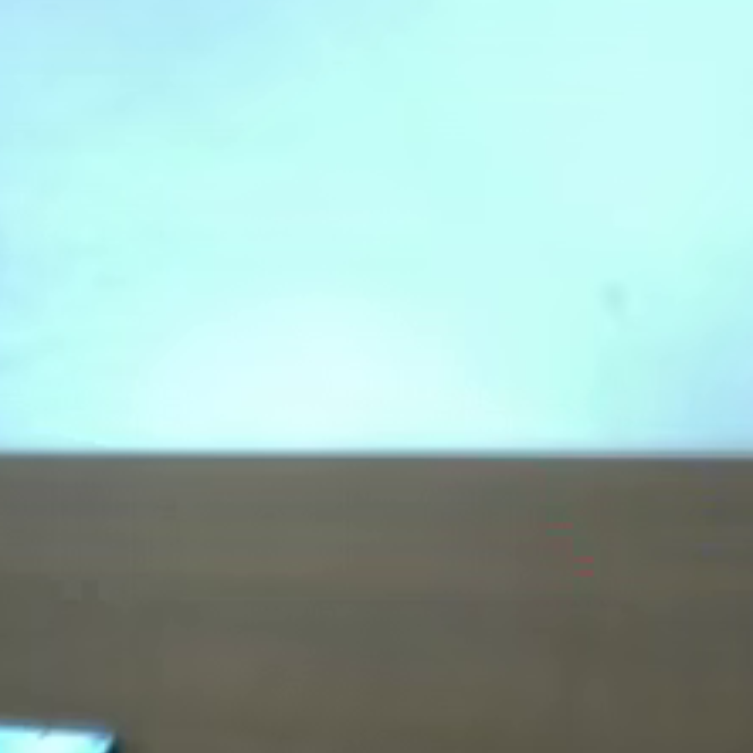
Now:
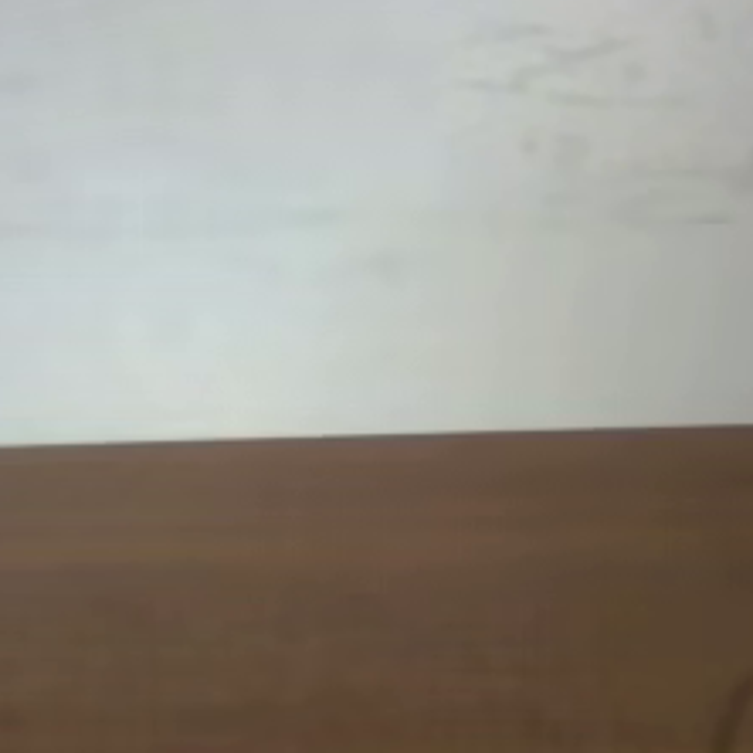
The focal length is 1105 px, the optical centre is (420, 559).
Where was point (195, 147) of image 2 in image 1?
[438, 190]
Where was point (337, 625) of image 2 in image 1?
[564, 656]
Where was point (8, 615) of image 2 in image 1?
[269, 627]
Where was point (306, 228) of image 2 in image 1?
[539, 265]
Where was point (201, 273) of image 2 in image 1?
[438, 303]
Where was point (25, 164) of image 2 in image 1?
[282, 205]
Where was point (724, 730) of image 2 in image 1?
out of view
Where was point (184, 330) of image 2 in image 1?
[419, 355]
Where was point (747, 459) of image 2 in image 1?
out of view
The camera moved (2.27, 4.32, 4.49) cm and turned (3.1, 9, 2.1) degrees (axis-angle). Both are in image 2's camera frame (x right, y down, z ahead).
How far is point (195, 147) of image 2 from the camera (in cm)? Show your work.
In image 1: (438, 190)
Lens distortion: small
Corrected for the turn = (438, 190) rotated by (-3.1, -9, -2.1) degrees = (252, 255)
Parallax in y = 255 - 147 = 108 px
Pixels from centre = 255 - 559 = -304 px
Depth = (focal length · move down - pixels from centre · move ahead) / parallax = (1105 · 4.32 - (-304) · 4.49) / 108 = (4773.6 - (-1364.96)) / 108 = 6138.56 / 108 = 56.8 cm
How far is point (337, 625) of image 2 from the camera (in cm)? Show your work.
In image 1: (564, 656)
Lens distortion: small
Corrected for the turn = (564, 656) rotated by (-3.1, -9, -2.1) degrees = (394, 713)
Parallax in y = 713 - 625 = 88 px
Pixels from centre = 713 - 559 = 154 px
Depth = (focal length · move down - pixels from centre · move ahead) / parallax = (1105 · 4.32 - 154 · 4.49) / 88 = (4773.6 - 691.46) / 88 = 4082.14 / 88 = 46.4 cm
